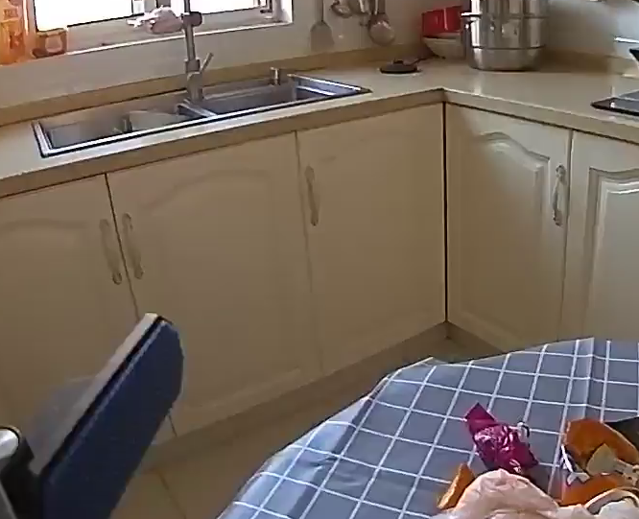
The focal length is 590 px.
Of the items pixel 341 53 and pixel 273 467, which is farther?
pixel 341 53

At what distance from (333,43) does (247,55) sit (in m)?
0.316

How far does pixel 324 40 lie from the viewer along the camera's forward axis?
1860 millimetres

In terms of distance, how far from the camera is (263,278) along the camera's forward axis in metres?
1.368

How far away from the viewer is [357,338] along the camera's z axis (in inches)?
62.52

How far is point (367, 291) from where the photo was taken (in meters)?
1.549

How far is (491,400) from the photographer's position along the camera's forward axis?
0.519 m

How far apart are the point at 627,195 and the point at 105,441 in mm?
1188

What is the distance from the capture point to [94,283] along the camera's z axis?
1159 millimetres

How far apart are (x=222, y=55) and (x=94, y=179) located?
790mm

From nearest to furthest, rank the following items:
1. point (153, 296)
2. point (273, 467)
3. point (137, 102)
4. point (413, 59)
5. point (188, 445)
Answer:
point (273, 467), point (153, 296), point (188, 445), point (137, 102), point (413, 59)

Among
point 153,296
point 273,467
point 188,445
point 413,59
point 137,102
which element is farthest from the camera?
point 413,59

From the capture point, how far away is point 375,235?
149.1 cm

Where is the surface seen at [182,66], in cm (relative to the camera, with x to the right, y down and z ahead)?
(-41.3, -54.3, 163.1)

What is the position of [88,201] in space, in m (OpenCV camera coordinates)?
(-0.456, -0.096, 1.097)

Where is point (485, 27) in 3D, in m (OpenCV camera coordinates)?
(0.486, -0.683, 1.601)

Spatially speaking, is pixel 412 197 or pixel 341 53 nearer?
pixel 412 197

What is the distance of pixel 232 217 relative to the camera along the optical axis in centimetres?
127.0

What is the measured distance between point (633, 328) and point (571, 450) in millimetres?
937

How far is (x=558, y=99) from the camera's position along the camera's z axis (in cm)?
123.2

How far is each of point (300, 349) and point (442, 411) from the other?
1000 millimetres

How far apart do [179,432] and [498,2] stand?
147.3 cm

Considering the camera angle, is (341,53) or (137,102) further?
(341,53)
